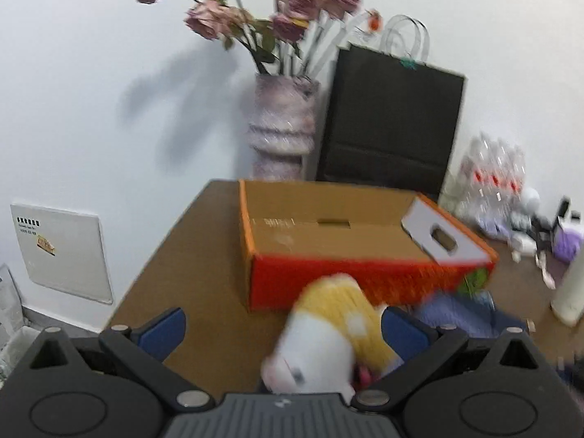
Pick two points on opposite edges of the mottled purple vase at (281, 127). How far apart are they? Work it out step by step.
Physical size ≈ 12.1 cm
Edges: (249, 125), (314, 131)
Apparent size = √((314 - 249)² + (131 - 125)²) = 65 px
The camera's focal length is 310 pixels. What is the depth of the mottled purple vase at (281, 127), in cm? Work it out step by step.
Depth = focal length × physical size / apparent size = 310 × 12.1 / 65 = 57.7 cm
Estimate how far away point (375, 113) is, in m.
0.528
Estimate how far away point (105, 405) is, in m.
0.050
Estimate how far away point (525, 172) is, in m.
0.646
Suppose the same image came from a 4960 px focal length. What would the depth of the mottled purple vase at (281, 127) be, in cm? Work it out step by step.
Depth = focal length × physical size / apparent size = 4960 × 12.1 / 65 = 923.3 cm
